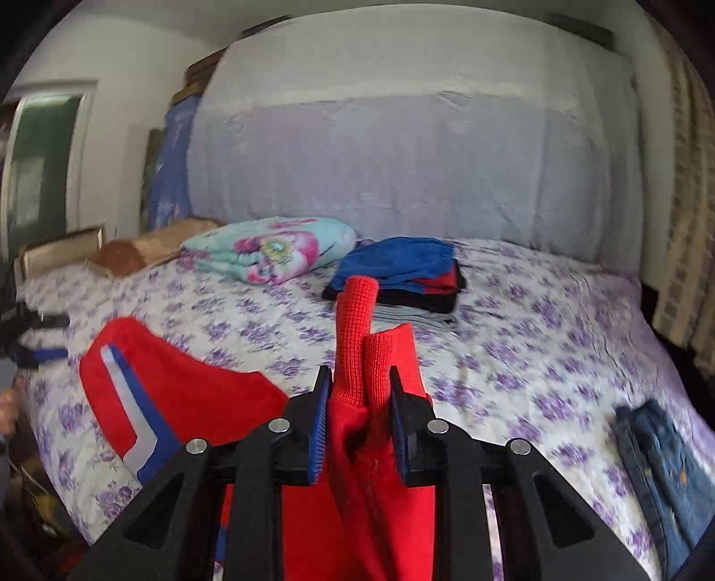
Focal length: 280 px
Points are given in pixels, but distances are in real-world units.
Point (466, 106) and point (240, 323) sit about 89.2 cm from each other.
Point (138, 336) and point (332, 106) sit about 94.8 cm from each other.
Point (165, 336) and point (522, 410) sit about 53.0 cm from each other.
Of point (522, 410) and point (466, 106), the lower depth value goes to point (522, 410).
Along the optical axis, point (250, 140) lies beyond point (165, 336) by 56.5 cm.
